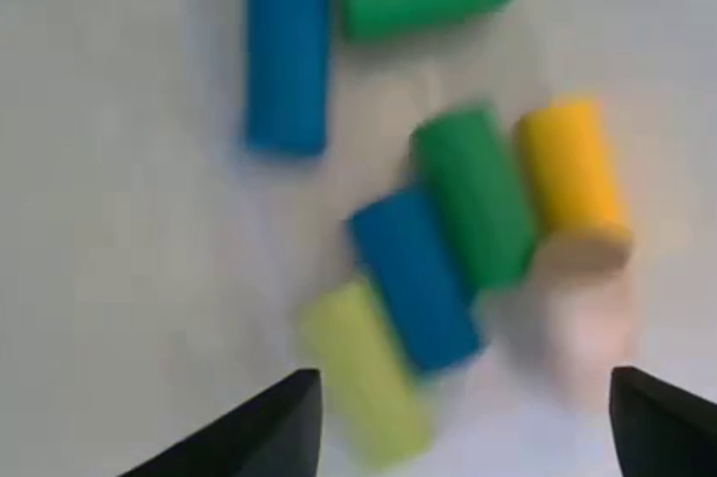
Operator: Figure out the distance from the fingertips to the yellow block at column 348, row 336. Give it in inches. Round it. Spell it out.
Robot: Three inches.
